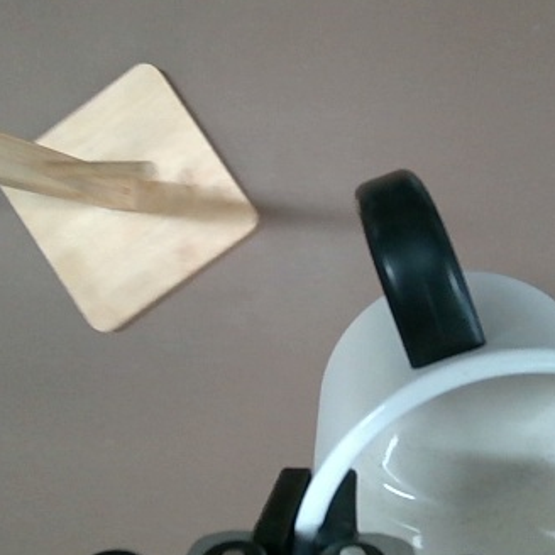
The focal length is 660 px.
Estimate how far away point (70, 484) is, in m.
0.531
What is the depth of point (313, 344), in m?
0.513
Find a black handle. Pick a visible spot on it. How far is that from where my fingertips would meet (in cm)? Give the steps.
Where the fingertips would meet: pixel (312, 529), depth ≈ 16.4 cm
Black handle: pixel (422, 278), depth ≈ 13.0 cm
Forward = object depth - fingertip depth = 13.0 - 16.4 = -3.4 cm
Right of the fingertips ≈ 2.4 cm
Down from the fingertips ≈ -6.3 cm
Straight-line distance = sqrt(forward^2 + right^2 + down^2) = sqrt((-3.4)^2 + 2.4^2 + (-6.3)^2) = 7.6 cm
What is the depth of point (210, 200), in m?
0.513
